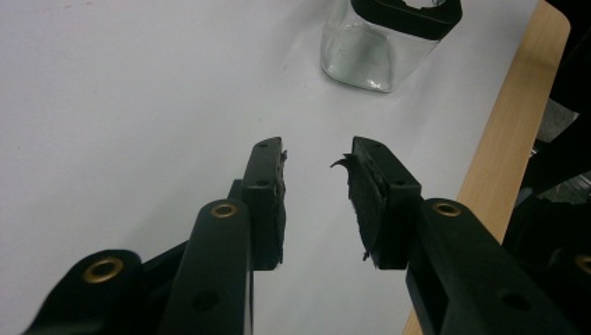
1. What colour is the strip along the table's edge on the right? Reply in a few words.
Light brown, like wood
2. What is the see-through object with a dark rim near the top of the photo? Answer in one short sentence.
It is a clear container, like a jar, with a dark top.
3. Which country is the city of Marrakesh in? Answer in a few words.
Morocco
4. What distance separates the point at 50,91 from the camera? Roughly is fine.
8 in
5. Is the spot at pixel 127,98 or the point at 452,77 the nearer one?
the spot at pixel 127,98
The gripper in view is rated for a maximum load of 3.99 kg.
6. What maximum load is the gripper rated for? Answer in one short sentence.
The gripper is rated for a maximum load of 3.99 kg.
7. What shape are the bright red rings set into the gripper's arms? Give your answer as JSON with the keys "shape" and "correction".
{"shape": "round", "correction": "The rings are not bright red; they are a brassy gold colour."}
